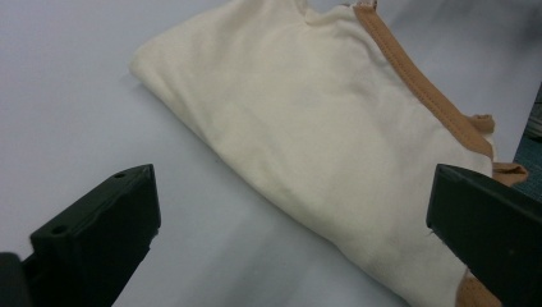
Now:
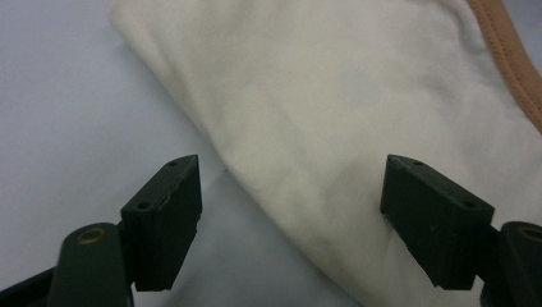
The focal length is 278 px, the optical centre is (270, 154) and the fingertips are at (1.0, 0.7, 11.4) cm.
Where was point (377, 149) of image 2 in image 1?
[321, 132]
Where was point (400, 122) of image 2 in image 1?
[337, 115]
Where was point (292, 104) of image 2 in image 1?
[259, 110]
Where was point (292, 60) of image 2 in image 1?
[257, 83]
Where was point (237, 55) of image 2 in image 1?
[218, 82]
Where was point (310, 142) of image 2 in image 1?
[274, 133]
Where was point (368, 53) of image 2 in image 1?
[311, 73]
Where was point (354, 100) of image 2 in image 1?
[303, 104]
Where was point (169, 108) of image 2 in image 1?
[173, 123]
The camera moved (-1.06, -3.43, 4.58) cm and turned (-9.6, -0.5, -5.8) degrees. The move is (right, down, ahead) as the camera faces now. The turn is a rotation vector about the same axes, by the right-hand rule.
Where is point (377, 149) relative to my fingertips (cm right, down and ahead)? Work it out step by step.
Match in image 1: (321, 132)
Lens distortion: small
Without the rotation = (321, 132) rotated by (9.6, 0.5, 5.8) degrees = (329, 90)
Shift in y = 90 - 149 = -59 px
Pixels from centre = 90 - 154 = -64 px
Depth = (focal length * move down - pixels from centre * move ahead) / shift = (278 * (-3.43) - (-64) * 4.58) / (-59) = (-953.54 - (-293.12)) / (-59) = -660.42 / (-59) = 11.2 cm
Right of the camera = (x - centre x) * depth / focal length = (377 - 270) * 11.2 / 278 = 4.3 cm
Down from the camera = (y - centre y) * depth / focal length = (149 - 154) * 11.2 / 278 = -0.2 cm
From the fingertips = (right, down, depth) - fingertips = (4.3, -0.2, 11.2) - (1.0, 0.7, 11.4) = (3.3, -0.9, -0.2) cm
If I closed now, would that point be between the fingertips? maybe
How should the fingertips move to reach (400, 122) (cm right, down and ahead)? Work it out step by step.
Match in image 1: (337, 115)
Lens distortion: small
Without the rotation = (337, 115) rotated by (9.6, 0.5, 5.8) degrees = (348, 73)
Shift in x = 348 - 400 = -52 px
Pixels from centre = 348 - 270 = 78 px
Depth = (focal length * move right - pixels from centre * move ahead) / shift = (278 * (-1.06) - 78 * 4.58) / (-52) = (-294.68 - 357.24) / (-52) = -651.92 / (-52) = 12.5 cm
Right of the camera = (x - centre x) * depth / focal length = (400 - 270) * 12.5 / 278 = 5.8 cm
Down from the camera = (y - centre y) * depth / focal length = (122 - 154) * 12.5 / 278 = -1.4 cm
From the fingertips = (right, down, depth) - fingertips = (5.8, -1.4, 12.5) - (1.0, 0.7, 11.4) = (4.8, -2.1, 1.1) cm
If I closed now, would that point be between the fingertips? no
